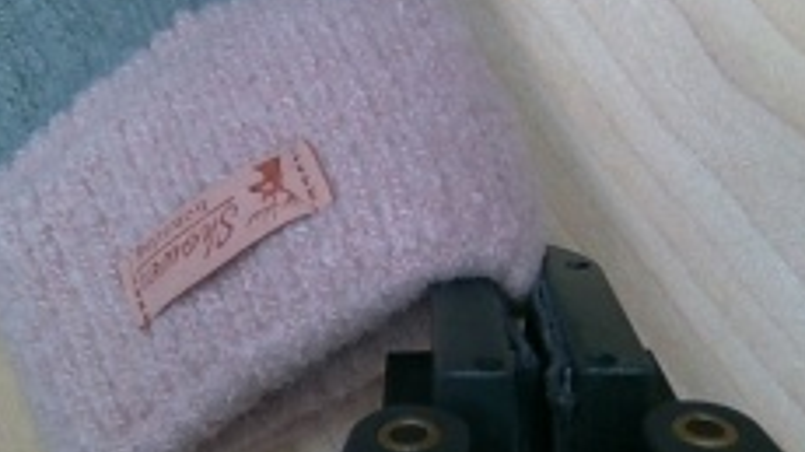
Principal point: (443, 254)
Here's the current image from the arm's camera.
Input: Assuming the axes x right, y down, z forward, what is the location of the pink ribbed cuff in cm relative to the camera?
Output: (-1.7, -2.9, 11.3)
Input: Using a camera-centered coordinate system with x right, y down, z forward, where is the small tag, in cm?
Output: (-2.1, -0.8, 9.7)
